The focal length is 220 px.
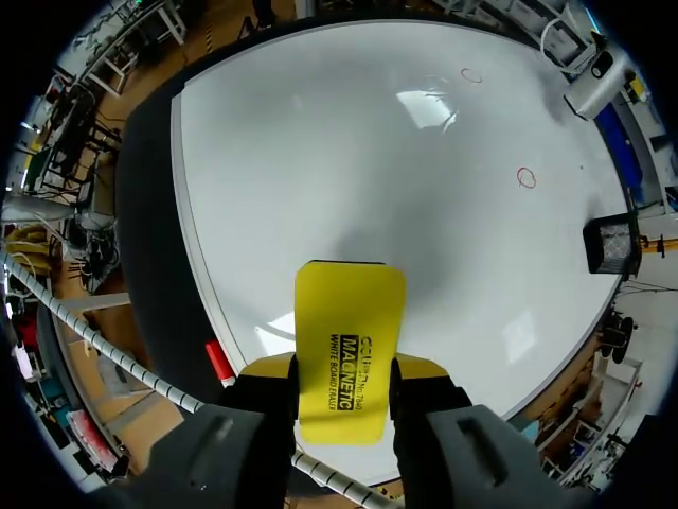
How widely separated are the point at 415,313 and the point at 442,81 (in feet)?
0.863

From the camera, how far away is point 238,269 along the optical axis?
0.568ft

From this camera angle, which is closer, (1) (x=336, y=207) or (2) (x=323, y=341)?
(2) (x=323, y=341)

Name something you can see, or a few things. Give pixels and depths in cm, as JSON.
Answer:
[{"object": "eraser", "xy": [350, 351], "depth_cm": 8.8}]

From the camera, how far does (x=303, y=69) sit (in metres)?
0.181

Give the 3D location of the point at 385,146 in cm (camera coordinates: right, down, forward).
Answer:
(3.6, -10.0, 17.8)

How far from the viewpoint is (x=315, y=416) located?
0.288 feet

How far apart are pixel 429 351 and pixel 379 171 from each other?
0.161 metres

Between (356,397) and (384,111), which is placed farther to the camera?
(384,111)

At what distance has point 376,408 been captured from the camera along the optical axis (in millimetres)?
88

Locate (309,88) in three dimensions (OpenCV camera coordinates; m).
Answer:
(-0.036, -0.178, 0.180)

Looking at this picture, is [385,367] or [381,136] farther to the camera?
[381,136]

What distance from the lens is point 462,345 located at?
0.173 metres

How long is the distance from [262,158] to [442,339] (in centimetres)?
22.7

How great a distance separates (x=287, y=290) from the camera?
173 millimetres

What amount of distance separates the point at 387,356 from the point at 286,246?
4.71 inches

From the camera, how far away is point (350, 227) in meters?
0.175

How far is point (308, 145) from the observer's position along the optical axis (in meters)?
0.177
